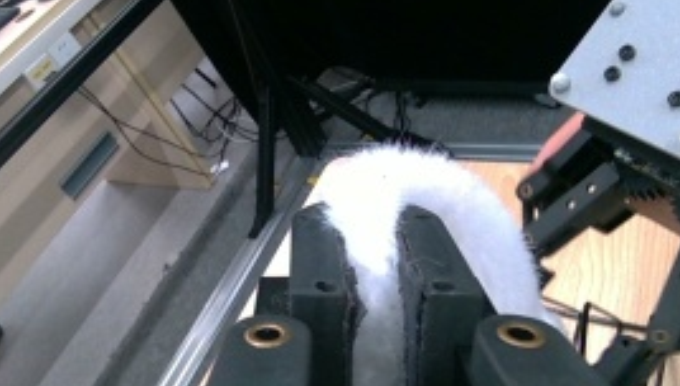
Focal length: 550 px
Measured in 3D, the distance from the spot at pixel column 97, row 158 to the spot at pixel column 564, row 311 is 1.31 m.
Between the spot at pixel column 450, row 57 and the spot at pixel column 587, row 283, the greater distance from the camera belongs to the spot at pixel column 450, row 57.
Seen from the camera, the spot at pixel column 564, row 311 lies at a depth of 0.49 m.
